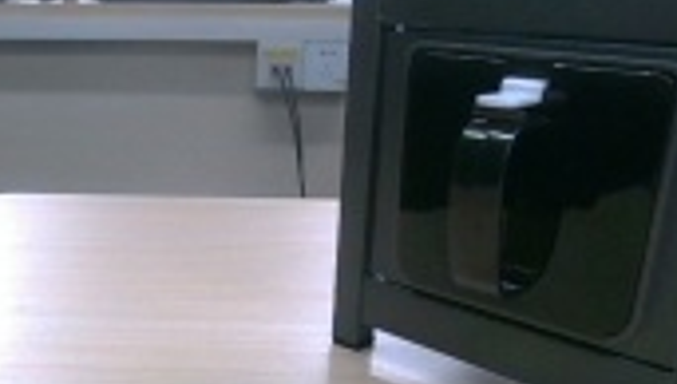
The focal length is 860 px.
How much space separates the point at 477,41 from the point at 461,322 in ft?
0.25

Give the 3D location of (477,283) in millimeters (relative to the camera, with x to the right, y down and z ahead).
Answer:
(33, 23, 220)

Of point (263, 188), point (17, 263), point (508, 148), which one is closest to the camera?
point (508, 148)

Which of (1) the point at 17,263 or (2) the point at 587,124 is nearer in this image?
(2) the point at 587,124

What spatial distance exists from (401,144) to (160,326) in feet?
0.35

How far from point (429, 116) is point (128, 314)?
0.418 ft

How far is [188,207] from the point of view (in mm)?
471

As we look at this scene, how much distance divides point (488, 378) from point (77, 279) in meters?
0.16

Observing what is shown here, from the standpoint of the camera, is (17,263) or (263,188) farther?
(263,188)

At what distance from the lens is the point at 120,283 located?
0.33 m

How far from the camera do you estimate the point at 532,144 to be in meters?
0.22

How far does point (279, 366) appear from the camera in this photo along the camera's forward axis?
26.1cm

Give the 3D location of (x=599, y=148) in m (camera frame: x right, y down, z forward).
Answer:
(0.058, -0.009, 0.215)

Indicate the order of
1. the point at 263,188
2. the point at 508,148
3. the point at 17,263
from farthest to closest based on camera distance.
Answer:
the point at 263,188
the point at 17,263
the point at 508,148

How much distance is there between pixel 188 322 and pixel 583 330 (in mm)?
132

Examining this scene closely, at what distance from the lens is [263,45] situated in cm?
161.0

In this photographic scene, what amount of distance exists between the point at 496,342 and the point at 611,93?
71 millimetres

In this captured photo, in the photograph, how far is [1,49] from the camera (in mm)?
1522

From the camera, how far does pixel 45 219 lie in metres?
0.42

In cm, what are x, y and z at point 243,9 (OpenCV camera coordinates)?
(-17.7, -33.0, 159.8)

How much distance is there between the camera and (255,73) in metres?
1.62

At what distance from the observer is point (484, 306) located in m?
0.24
